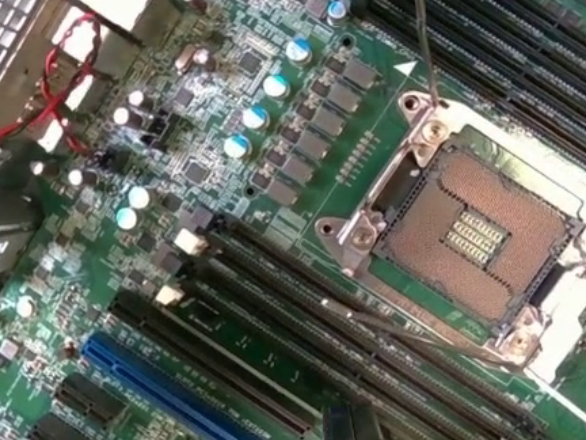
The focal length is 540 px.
Query: distance from the spot at pixel (513, 44) to the open CPU socket at (476, 239)?
Result: 2.8 inches
Query: depth of the open CPU socket at (476, 239)
Result: 7.8 inches
Query: Checking: how far is the spot at pixel (478, 413) from my camera right now?
Result: 7.9 inches
Query: What depth would a depth sensor at the camera report for the spot at pixel (197, 307)?
Result: 7.6 inches
